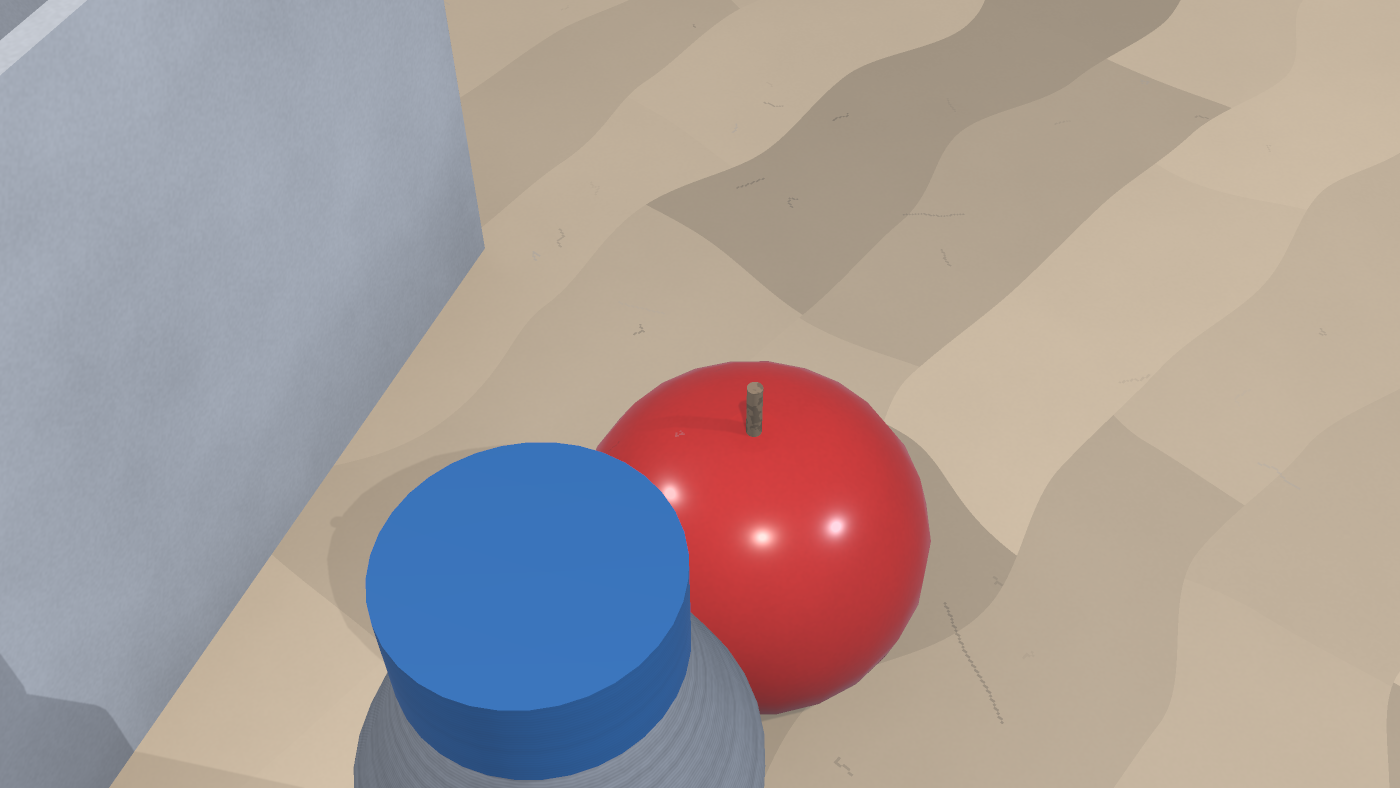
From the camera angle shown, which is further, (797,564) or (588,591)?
(797,564)

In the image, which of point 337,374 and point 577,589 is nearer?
point 577,589

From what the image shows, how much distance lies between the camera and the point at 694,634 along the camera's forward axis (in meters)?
0.151

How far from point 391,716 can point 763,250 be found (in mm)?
205

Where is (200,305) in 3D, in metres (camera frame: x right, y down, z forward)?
(-0.082, -0.014, 0.234)

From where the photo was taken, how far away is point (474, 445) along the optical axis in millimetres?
295

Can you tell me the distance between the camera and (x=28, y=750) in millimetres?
222

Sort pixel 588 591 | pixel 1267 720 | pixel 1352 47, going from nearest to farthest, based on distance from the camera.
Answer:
pixel 588 591 < pixel 1267 720 < pixel 1352 47

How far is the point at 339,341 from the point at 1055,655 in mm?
149

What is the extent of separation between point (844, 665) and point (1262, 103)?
0.724ft

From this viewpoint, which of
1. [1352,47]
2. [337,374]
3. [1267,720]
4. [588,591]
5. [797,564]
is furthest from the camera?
[1352,47]

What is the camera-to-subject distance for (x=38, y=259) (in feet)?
0.642

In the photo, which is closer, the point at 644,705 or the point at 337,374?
the point at 644,705

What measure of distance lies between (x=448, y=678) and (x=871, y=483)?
0.363 ft

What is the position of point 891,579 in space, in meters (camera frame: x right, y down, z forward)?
(0.030, 0.029, 0.224)

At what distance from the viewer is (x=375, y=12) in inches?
10.30

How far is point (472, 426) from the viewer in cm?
29.9

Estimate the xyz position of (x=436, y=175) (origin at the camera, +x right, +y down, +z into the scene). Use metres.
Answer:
(-0.056, -0.046, 0.302)

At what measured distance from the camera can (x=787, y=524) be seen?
217mm

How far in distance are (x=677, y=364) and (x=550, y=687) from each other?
0.617 feet

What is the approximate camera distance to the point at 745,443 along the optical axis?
0.223m

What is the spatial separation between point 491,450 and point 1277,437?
0.207 metres

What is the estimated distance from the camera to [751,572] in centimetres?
21.6
